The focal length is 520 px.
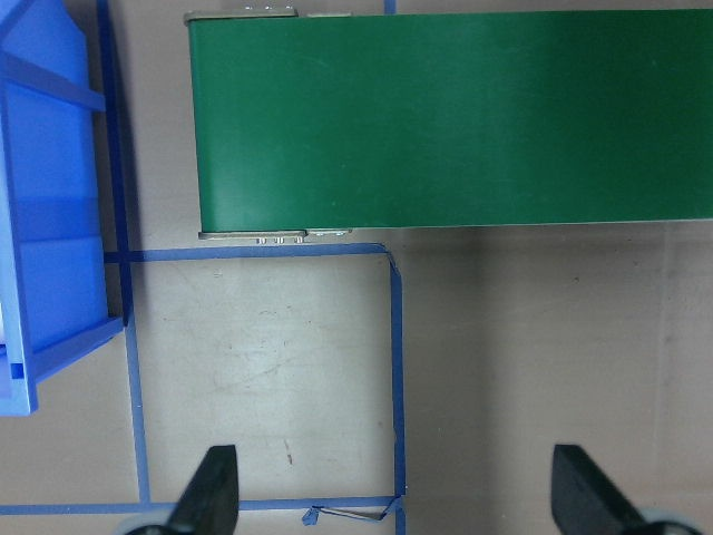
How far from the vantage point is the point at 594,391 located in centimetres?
47.4

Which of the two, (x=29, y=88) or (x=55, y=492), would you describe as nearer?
(x=29, y=88)

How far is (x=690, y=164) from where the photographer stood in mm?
381

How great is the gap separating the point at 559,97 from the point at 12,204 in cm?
37.4

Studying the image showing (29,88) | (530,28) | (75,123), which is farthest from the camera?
(75,123)

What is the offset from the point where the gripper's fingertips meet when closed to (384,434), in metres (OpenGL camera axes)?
(0.011, -0.095, -0.319)

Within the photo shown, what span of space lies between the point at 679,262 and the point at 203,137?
0.416 meters

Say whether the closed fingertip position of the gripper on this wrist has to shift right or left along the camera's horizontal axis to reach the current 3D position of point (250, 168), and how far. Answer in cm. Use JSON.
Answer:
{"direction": "left", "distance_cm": 9.3}

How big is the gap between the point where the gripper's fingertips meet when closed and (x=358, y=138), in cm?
26.7

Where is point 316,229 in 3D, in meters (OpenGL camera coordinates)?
(-0.032, 0.030, -0.384)

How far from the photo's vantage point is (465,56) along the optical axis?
371 mm

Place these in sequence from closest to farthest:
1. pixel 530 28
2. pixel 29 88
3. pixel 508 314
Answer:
pixel 29 88 < pixel 530 28 < pixel 508 314

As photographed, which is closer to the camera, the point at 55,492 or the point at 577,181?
the point at 577,181

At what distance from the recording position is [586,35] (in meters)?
0.370

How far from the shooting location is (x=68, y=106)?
0.399 meters

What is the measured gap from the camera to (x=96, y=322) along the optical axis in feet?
1.438

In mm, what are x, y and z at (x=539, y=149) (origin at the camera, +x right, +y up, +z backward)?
(132, 88, -379)

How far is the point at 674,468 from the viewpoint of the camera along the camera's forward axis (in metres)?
0.484

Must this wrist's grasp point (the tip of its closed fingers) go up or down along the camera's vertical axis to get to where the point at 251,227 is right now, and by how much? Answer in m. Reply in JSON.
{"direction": "up", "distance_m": 0.088}

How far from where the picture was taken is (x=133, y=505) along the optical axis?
48.8 cm

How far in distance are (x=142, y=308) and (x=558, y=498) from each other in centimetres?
41.0

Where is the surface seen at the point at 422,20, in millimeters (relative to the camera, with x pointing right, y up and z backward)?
(45, 177, -367)

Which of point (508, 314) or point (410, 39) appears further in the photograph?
point (508, 314)

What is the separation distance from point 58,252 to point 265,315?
17.0 cm

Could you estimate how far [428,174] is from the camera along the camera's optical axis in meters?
0.380

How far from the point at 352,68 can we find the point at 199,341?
10.62 inches

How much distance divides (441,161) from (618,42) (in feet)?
0.497
